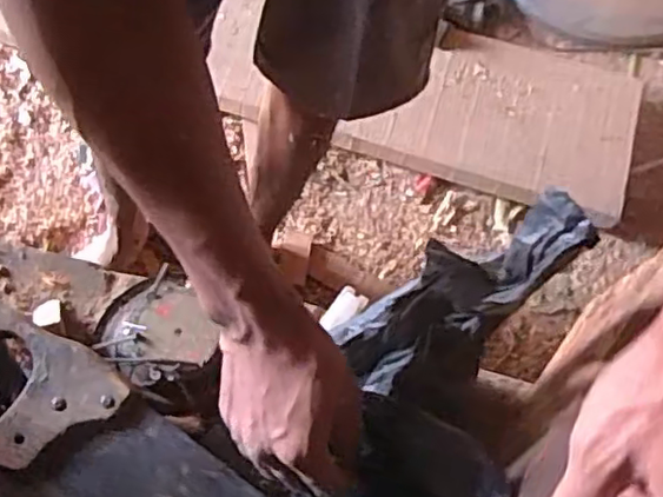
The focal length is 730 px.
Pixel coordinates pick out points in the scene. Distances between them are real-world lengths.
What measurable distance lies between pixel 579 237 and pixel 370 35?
317 mm

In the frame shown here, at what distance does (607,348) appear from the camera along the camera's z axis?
50.3 centimetres

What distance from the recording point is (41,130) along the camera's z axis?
1.182 meters

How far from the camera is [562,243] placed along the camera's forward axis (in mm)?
458

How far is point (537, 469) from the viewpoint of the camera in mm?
461

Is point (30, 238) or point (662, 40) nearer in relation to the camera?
point (30, 238)

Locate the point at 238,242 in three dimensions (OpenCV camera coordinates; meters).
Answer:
(-0.050, -0.003, 0.391)

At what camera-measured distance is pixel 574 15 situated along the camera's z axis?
1466mm

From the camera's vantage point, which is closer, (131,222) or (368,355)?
(368,355)

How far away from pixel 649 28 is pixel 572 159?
0.388m

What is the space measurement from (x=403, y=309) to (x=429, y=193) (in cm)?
80.9

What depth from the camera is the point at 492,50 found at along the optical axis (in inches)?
53.94

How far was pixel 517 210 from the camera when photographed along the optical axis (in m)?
1.254

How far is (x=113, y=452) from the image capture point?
18.64 inches

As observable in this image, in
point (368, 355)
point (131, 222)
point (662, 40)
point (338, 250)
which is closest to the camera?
point (368, 355)

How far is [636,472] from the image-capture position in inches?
12.39

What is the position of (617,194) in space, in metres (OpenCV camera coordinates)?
(0.420, -0.075, 1.265)

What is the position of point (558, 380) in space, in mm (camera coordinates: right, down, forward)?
(149, 92, 542)

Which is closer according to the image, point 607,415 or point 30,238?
point 607,415

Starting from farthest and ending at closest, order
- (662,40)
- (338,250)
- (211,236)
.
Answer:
(662,40), (338,250), (211,236)

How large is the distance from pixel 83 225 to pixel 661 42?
1056 mm

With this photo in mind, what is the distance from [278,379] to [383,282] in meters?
0.768

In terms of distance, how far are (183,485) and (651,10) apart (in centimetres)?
135.3
